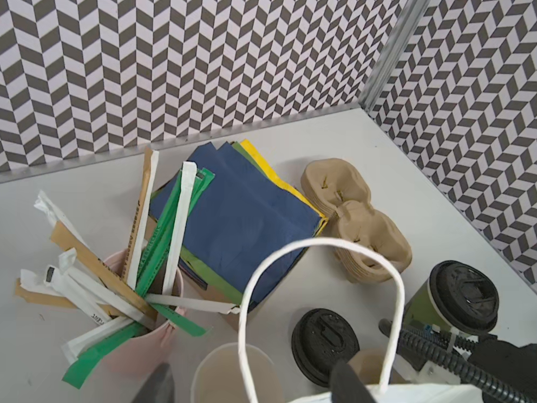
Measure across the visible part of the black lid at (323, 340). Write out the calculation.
True span ≈ 8.3 cm
Endpoints: (300, 368), (343, 318)
Span in pixels = sqrt((343 - 300)^2 + (368 - 318)^2) = 66 px
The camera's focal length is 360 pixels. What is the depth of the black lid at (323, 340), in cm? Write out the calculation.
Distance = focal length * true span / span in pixels = 360 * 8.3 / 66 = 45.3 cm
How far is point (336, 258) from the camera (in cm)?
59.4
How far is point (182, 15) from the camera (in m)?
0.542
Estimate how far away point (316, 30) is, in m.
0.702
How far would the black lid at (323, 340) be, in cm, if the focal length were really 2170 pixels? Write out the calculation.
Distance = focal length * true span / span in pixels = 2170 * 8.3 / 66 = 272.9 cm
